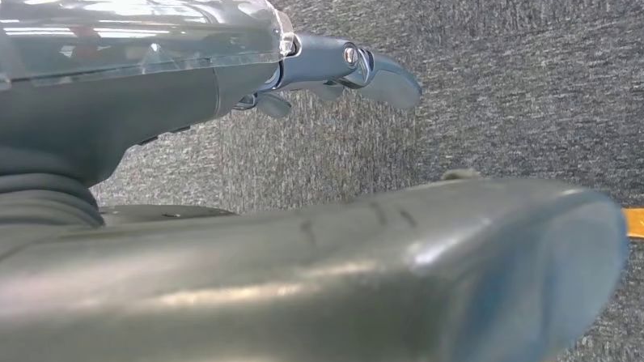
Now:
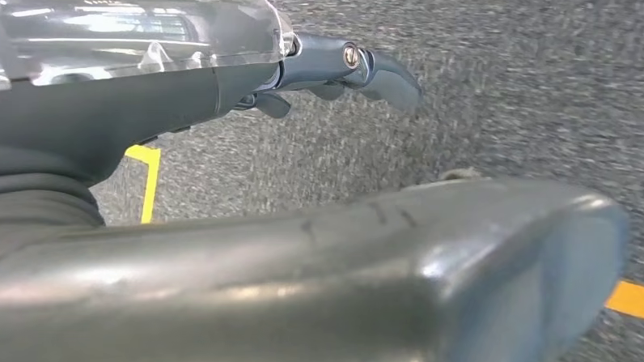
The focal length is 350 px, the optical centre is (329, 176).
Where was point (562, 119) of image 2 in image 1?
[478, 90]
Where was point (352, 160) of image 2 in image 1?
[312, 176]
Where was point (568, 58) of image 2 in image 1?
[467, 40]
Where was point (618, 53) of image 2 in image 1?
[503, 26]
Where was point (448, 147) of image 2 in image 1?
[393, 140]
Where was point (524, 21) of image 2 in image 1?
[424, 20]
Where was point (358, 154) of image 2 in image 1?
[316, 169]
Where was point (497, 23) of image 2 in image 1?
[403, 27]
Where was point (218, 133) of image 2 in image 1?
[181, 188]
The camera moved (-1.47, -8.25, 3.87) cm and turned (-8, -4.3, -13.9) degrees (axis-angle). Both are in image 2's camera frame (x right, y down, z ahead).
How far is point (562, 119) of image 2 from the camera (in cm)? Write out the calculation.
Match in image 1: (478, 90)
Lens distortion: small
Without the rotation = (478, 90) rotated by (8, 4.3, 13.9) degrees = (541, 78)
Parallax in y = 78 - 119 = -41 px
Pixels from centre = 78 - 176 = -98 px
Depth = (focal length * move down - pixels from centre * move ahead) / parallax = (350 * (-8.25) - (-98) * 3.87) / (-41) = (-2887.5 - (-379.26)) / (-41) = -2508.24 / (-41) = 61.2 cm
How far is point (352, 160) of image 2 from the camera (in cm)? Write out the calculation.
Match in image 1: (312, 176)
Lens distortion: small
Without the rotation = (312, 176) rotated by (8, 4.3, 13.9) degrees = (344, 126)
Parallax in y = 126 - 160 = -34 px
Pixels from centre = 126 - 176 = -50 px
Depth = (focal length * move down - pixels from centre * move ahead) / parallax = (350 * (-8.25) - (-50) * 3.87) / (-34) = (-2887.5 - (-193.5)) / (-34) = -2694 / (-34) = 79.2 cm
